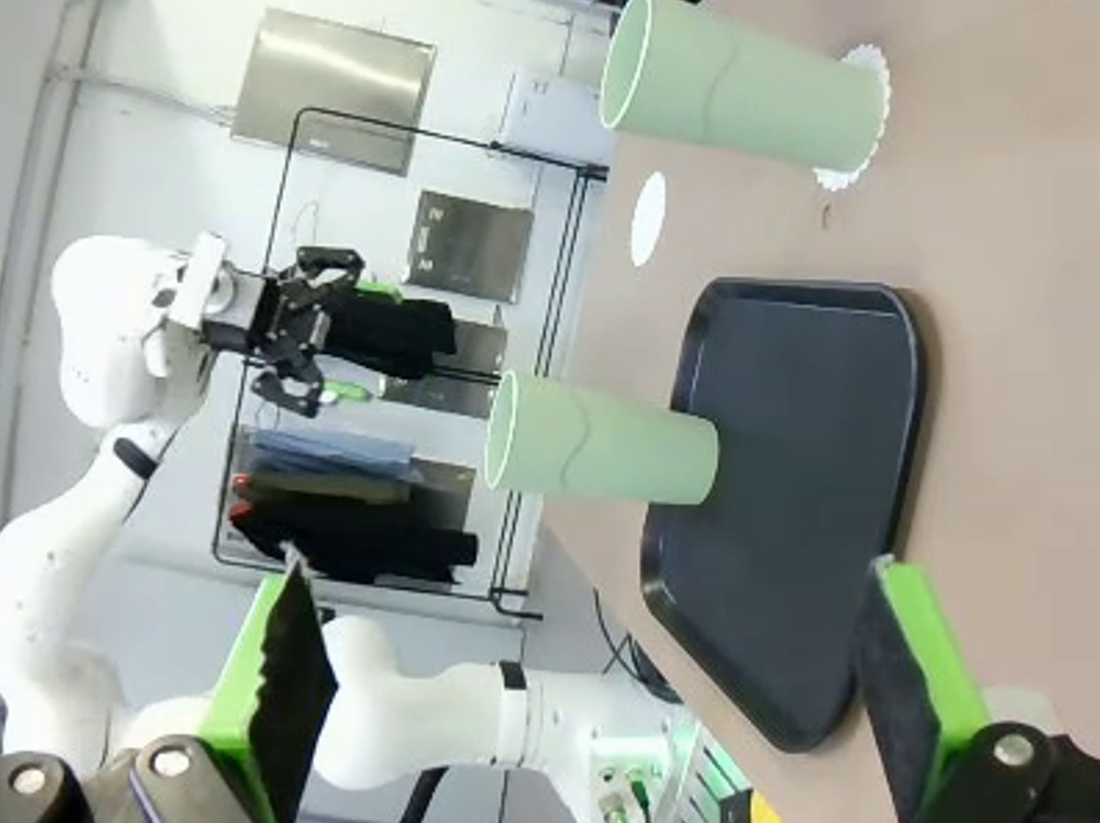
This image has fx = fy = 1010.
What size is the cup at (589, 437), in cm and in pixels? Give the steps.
Actual size: about 16.8 cm
Edges: (490, 429), (716, 449)
Apparent size = sqrt((716 - 490)^2 + (449 - 429)^2) = 227 px
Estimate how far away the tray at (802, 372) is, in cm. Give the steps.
Actual size: about 26.6 cm
Edges: (737, 702), (826, 282)
Apparent size = sqrt((826 - 737)^2 + (702 - 282)^2) = 429 px
Depth = focal length * actual size / apparent size = 1010 * 26.6 / 429 = 62.6 cm
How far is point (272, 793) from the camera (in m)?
0.11
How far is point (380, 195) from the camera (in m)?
4.25
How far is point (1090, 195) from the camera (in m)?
0.39
